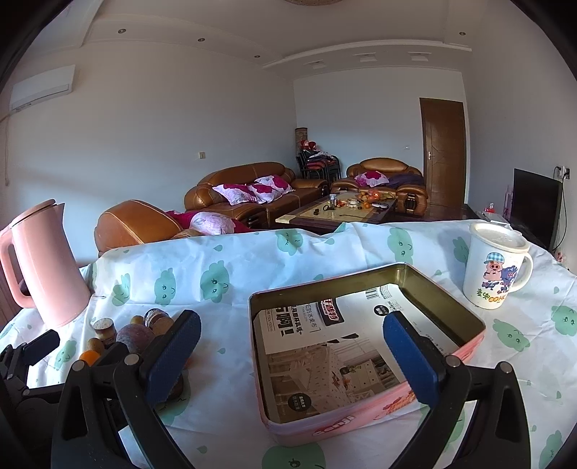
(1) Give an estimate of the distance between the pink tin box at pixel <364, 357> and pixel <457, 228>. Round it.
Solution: 30cm
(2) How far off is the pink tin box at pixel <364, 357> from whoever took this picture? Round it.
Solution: 19cm
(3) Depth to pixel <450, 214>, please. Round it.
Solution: 303cm
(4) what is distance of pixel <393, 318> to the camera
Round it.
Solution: 9cm
